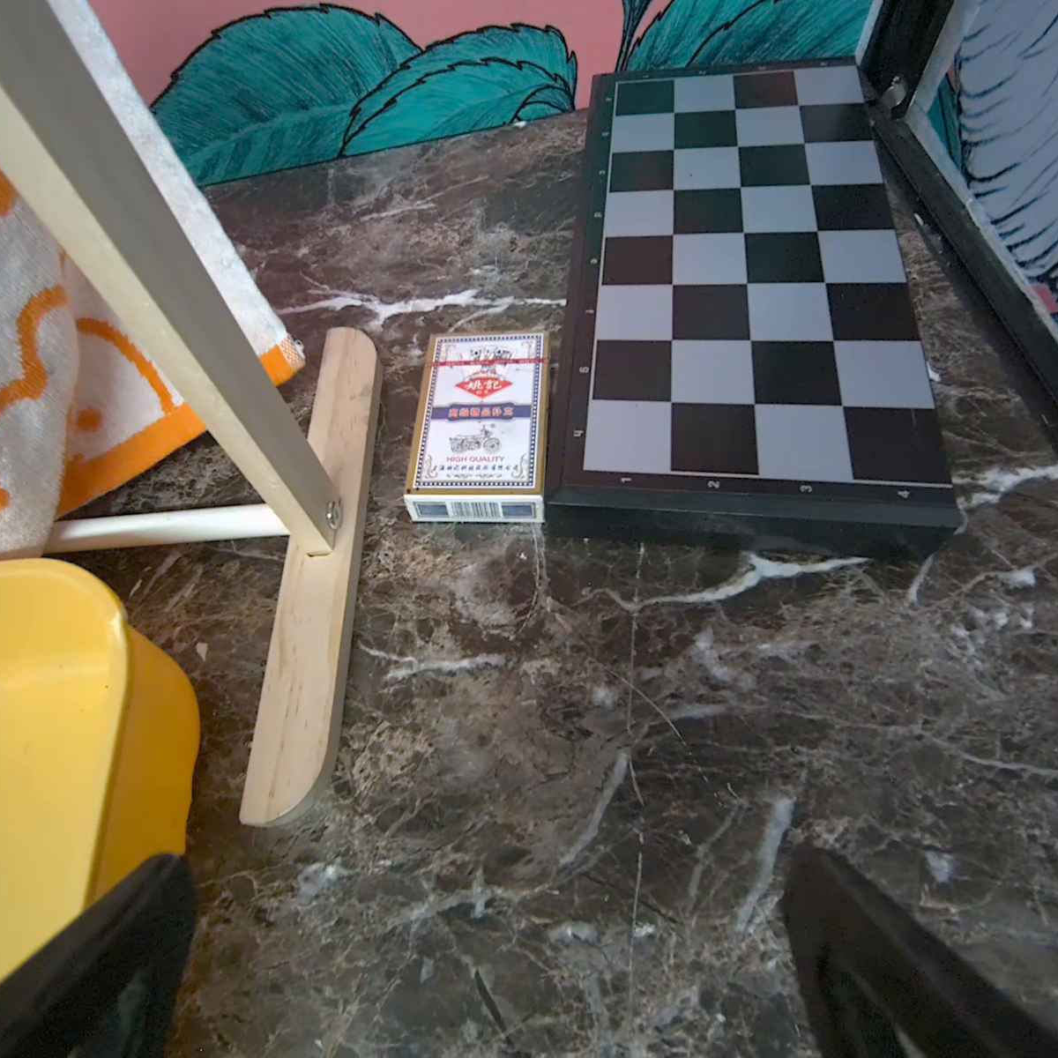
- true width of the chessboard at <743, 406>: 14.0 centimeters
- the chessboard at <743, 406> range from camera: 23.4 centimeters
